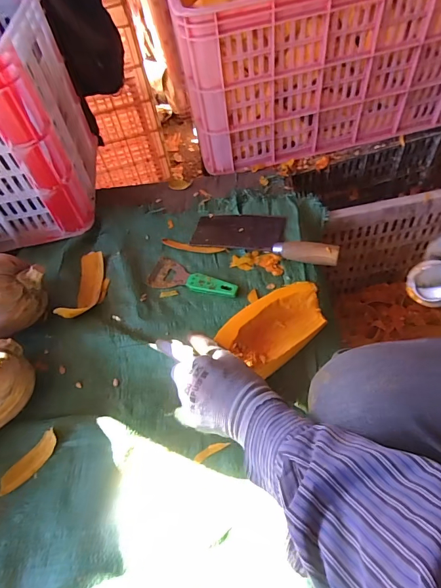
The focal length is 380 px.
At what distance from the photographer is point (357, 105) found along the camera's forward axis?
26.52 inches

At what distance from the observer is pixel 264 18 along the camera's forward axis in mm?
527

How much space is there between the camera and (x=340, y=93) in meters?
0.659

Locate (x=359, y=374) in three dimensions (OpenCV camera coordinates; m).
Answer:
(0.118, 0.069, 0.323)

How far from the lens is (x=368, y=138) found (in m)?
0.744

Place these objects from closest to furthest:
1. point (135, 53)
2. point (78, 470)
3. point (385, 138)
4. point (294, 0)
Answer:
point (78, 470)
point (294, 0)
point (385, 138)
point (135, 53)

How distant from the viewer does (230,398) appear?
0.389m

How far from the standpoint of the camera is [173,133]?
1312 millimetres

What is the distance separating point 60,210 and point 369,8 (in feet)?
1.836

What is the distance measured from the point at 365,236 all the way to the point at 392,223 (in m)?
0.051

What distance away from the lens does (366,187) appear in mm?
828

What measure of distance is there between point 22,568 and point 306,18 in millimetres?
775

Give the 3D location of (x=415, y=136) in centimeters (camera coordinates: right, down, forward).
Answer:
(38.7, -31.3, 75.1)

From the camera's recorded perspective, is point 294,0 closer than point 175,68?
Yes

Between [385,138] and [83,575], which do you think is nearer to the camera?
[83,575]

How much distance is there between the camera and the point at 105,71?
0.766 m

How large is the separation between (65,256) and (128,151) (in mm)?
513

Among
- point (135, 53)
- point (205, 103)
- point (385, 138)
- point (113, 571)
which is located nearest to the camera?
point (113, 571)

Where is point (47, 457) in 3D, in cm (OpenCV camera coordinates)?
(-21.5, 20.3, 47.0)

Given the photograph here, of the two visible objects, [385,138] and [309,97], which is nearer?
[309,97]

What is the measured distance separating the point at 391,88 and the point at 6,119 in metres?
0.616

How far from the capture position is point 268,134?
2.261ft

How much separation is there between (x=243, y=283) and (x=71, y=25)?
1.853 ft
